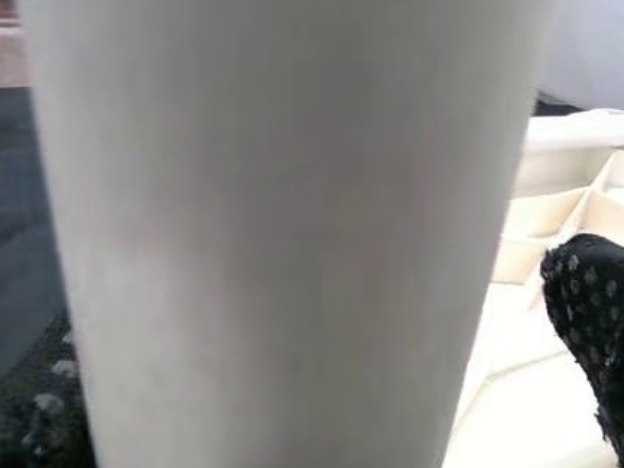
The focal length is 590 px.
nearest pick (point <446, 183>, point <28, 231>): Point <446, 183>
the leg near <294, 164> camera depth: 0.047 m
point <494, 125> distance from viewpoint: 0.052 m
distance camera to point <604, 415>: 0.083 m
